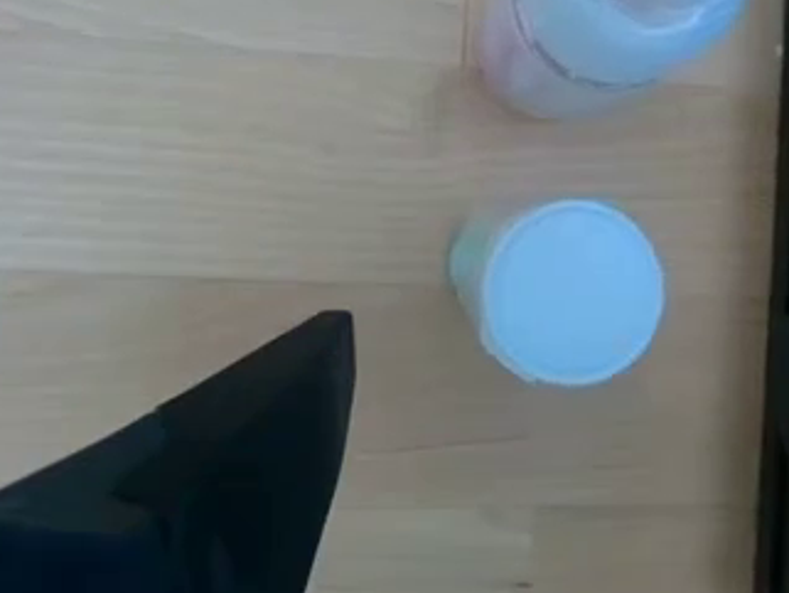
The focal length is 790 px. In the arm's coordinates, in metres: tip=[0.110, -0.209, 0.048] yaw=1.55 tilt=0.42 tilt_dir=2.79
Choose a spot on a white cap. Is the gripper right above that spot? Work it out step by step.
White cap: at (573, 271)
Where the gripper would land: (571, 356)
Offset right in the image: about 0.001 m
Offset up in the image: about 0.012 m
Image right, in the arm's axes = (cos(yaw), sin(yaw)) = (cos(1.55), sin(1.55)) = (0.021, 1.000)
Image up, in the arm's axes = (-sin(yaw), cos(yaw)) = (-1.000, 0.021)
Move = offset right * image right + offset up * image up = 0.001 * (0.021, 1.000) + 0.012 * (-1.000, 0.021) = (-0.012, 0.001) m
Target = tip + move = (0.110, -0.209) + (-0.012, 0.001) = (0.098, -0.208) m
Length of the move = sqrt((-0.012)^2 + 0.001^2) = 0.012 m
Lined up (within 0.02 m)? 0.012 < 0.02, so yes
